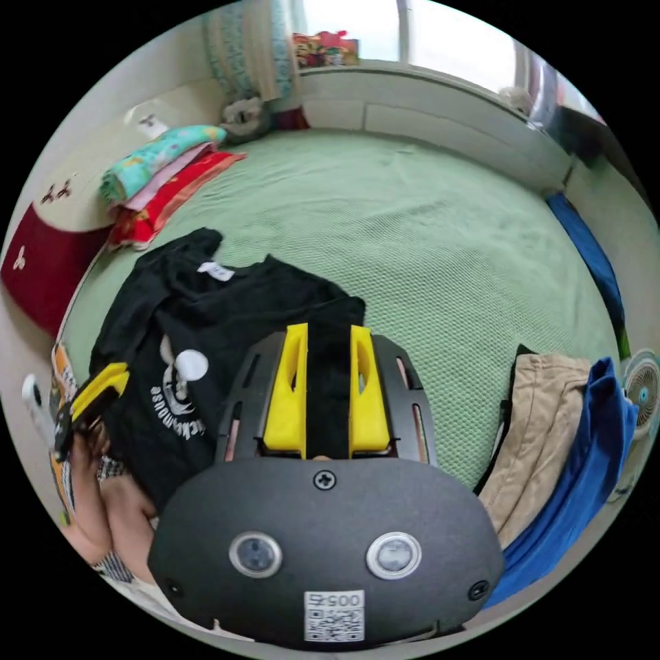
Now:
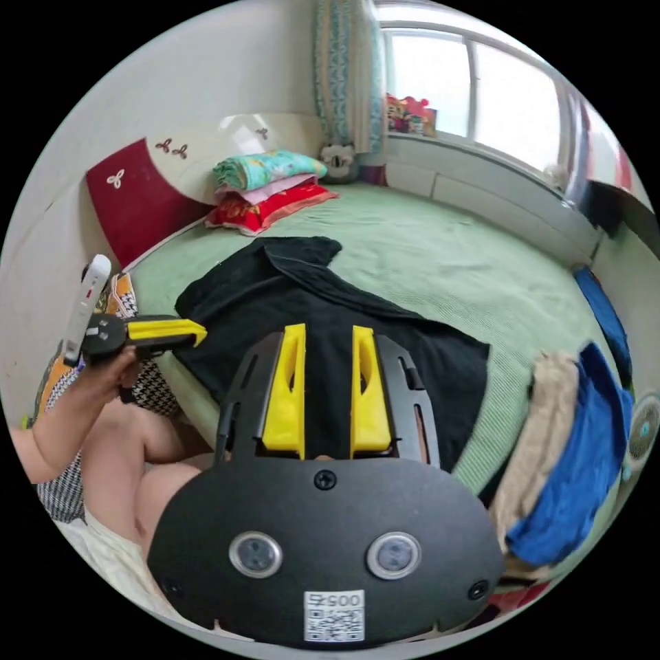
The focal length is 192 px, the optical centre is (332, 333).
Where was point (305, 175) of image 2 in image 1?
[197, 148]
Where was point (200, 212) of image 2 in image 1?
[100, 239]
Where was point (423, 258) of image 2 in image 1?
[342, 213]
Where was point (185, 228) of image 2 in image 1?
[91, 265]
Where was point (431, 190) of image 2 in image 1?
[362, 121]
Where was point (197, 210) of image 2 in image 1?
[97, 238]
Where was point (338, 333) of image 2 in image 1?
[219, 388]
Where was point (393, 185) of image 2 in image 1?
[315, 125]
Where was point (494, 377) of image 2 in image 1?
[455, 404]
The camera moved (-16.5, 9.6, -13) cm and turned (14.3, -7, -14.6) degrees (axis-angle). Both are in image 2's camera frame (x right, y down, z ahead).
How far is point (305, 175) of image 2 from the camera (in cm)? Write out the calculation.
Same point in image 1: (197, 148)
Lens distortion: too large to triangulate
Depth ≈ 85.0 cm
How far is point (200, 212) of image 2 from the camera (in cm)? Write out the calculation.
Same point in image 1: (100, 239)
Lens distortion: too large to triangulate
Depth ≈ 76.1 cm
